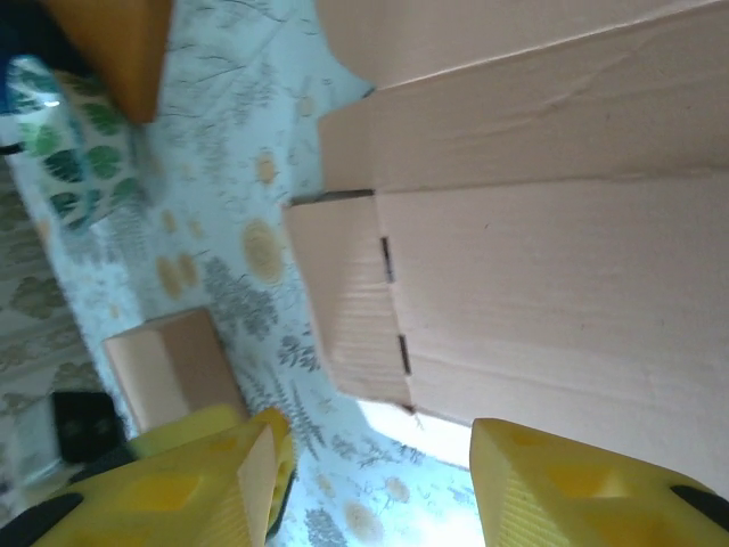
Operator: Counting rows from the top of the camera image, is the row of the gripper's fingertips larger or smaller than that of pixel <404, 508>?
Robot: smaller
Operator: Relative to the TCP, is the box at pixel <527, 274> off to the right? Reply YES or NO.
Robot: YES
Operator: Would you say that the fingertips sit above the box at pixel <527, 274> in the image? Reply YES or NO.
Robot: NO
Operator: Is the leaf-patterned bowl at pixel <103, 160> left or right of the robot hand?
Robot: left
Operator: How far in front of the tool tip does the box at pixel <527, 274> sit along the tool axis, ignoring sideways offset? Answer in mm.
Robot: 68 millimetres
